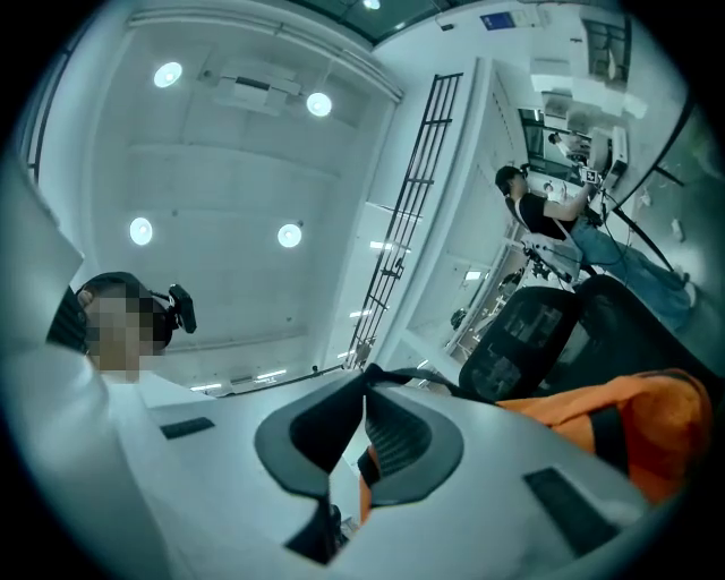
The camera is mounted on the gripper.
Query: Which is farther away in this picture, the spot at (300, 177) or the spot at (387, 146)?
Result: The spot at (300, 177).
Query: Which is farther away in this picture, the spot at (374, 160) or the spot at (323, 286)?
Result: The spot at (323, 286).
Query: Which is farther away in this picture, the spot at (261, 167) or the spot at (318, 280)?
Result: The spot at (318, 280).
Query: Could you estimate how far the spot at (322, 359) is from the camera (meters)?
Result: Approx. 6.49 m.
